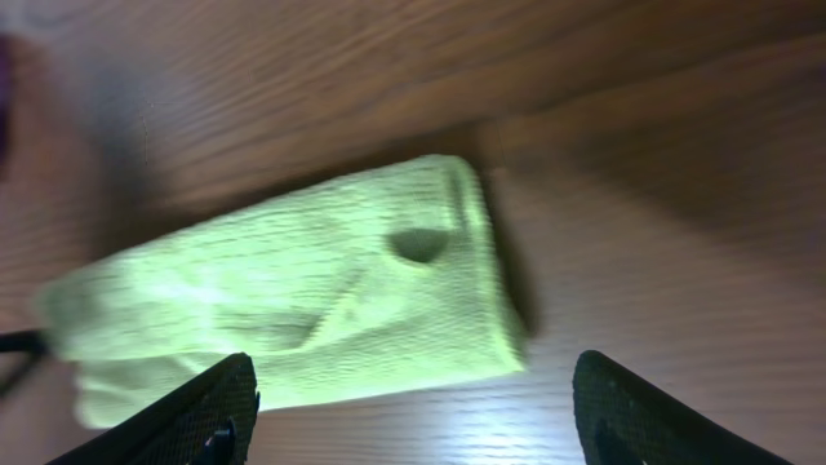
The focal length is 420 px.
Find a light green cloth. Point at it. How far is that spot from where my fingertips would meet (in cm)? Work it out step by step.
Where the fingertips would meet: at (408, 384), depth ≈ 9.5 cm
Light green cloth: at (337, 282), depth ≈ 18.9 cm
Forward = object depth - fingertip depth = 18.9 - 9.5 = 9.4 cm
Right of the fingertips ≈ -3.2 cm
Down from the fingertips ≈ -1.2 cm
Straight-line distance = √(forward² + right² + down²) = √(9.4² + (-3.2)² + (-1.2)²) = 10.0 cm
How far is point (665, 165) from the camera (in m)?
0.150
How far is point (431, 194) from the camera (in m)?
0.169
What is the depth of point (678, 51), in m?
0.148
